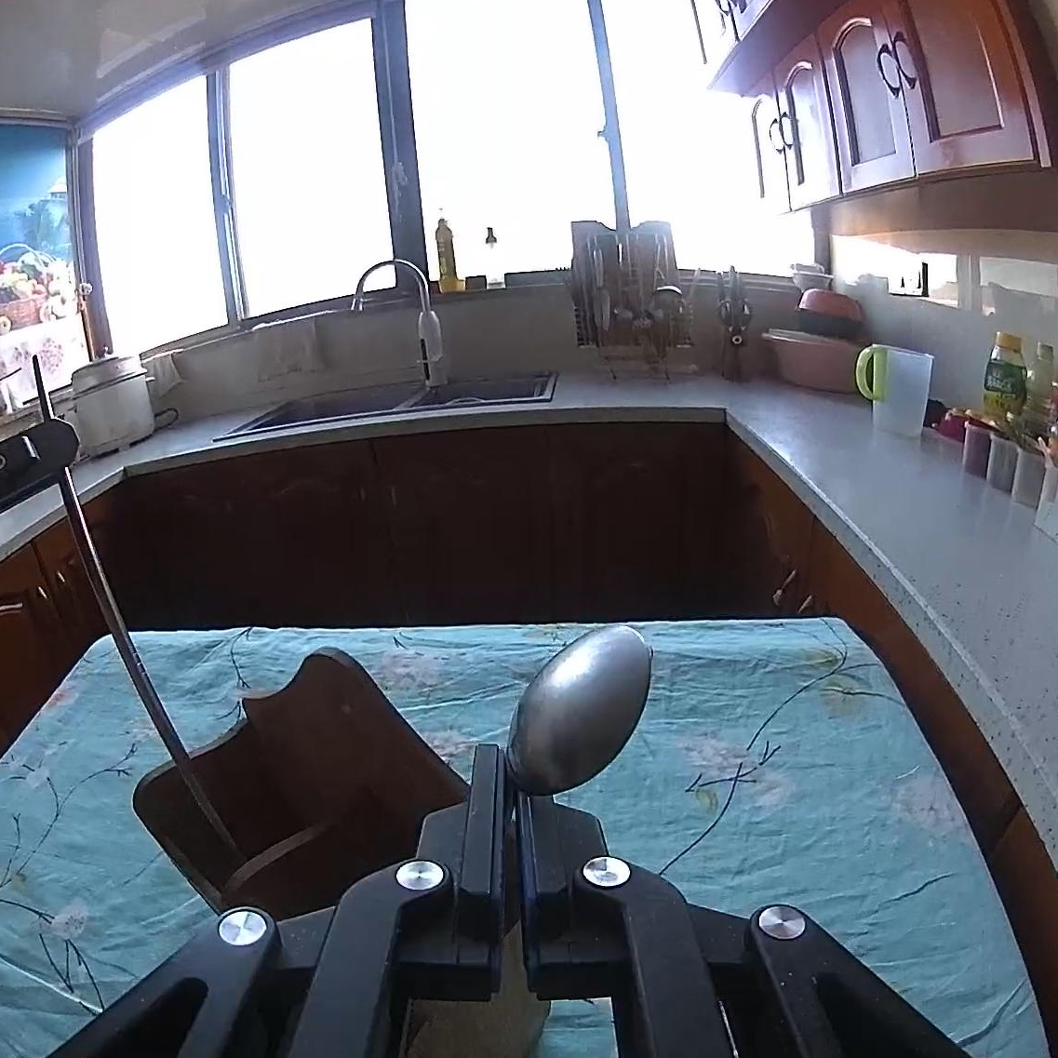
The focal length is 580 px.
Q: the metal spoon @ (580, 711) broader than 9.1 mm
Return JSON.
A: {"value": true}
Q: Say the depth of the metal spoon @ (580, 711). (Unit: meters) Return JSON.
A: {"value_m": 0.100}
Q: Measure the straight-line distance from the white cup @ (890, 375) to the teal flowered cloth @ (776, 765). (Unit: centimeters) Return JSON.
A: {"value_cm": 87.5}
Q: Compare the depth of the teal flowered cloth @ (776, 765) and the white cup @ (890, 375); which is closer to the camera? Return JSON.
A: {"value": "teal flowered cloth"}
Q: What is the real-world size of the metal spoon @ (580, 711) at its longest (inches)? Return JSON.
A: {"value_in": 1.4}
